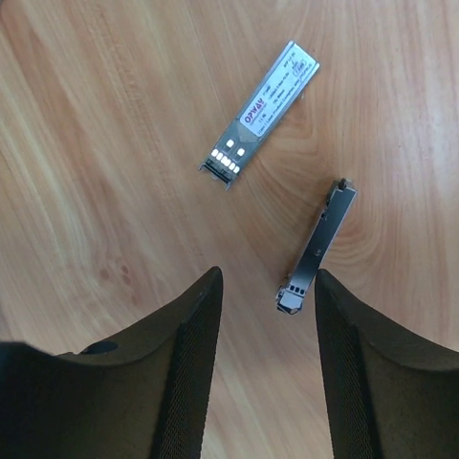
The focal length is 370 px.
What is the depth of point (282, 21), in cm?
12.6
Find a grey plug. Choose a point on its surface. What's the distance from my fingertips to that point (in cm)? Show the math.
Where the fingertips would meet: at (269, 283), depth ≈ 14.9 cm
Grey plug: at (318, 244), depth ≈ 14.3 cm
Forward = object depth − fingertip depth = 14.3 − 14.9 = -0.6 cm
Right of the fingertips ≈ 1.9 cm
Down from the fingertips ≈ -1.6 cm
Straight-line distance = √(forward² + right² + down²) = √((-0.6)² + 1.9² + (-1.6)²) = 2.6 cm
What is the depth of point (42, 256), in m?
0.176
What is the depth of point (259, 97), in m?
0.129
